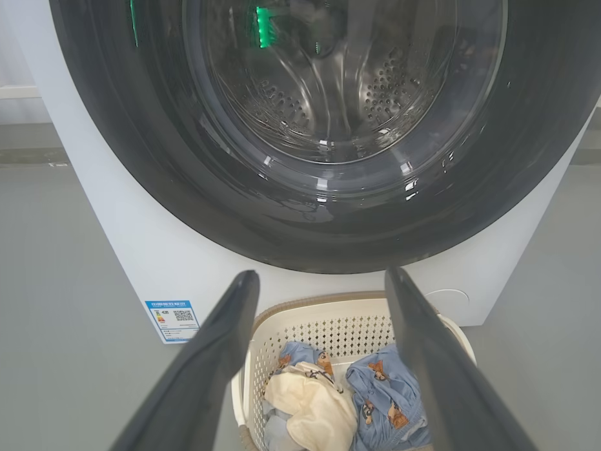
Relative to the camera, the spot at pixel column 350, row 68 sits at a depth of 0.34 meters.
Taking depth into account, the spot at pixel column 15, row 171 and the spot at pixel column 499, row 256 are 1.36 meters apart.
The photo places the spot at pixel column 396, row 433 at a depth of 0.39 meters.
